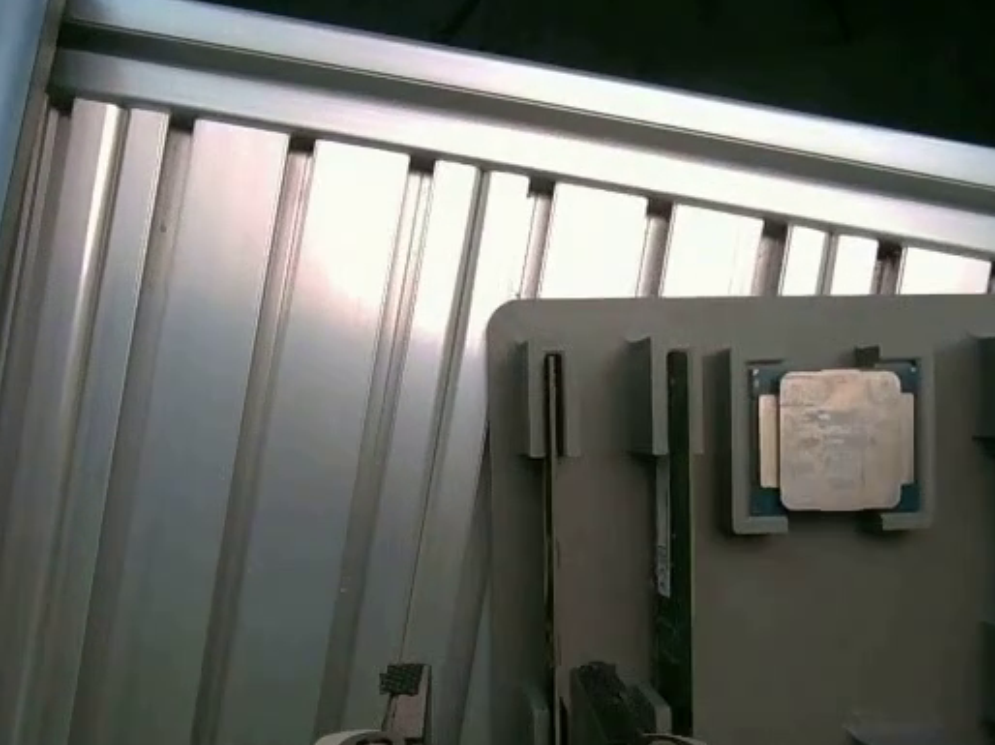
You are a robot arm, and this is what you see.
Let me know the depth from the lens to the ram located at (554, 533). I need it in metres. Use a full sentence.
The ram located at (554, 533) has a depth from the camera of 0.234 metres.
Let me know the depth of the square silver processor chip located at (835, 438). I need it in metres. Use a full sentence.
The square silver processor chip located at (835, 438) has a depth from the camera of 0.233 metres.
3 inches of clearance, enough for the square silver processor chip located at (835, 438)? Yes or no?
Yes
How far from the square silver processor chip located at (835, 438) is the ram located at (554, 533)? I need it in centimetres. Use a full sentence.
The segment joining the ram located at (554, 533) and the square silver processor chip located at (835, 438) has a length of 9.1 centimetres.
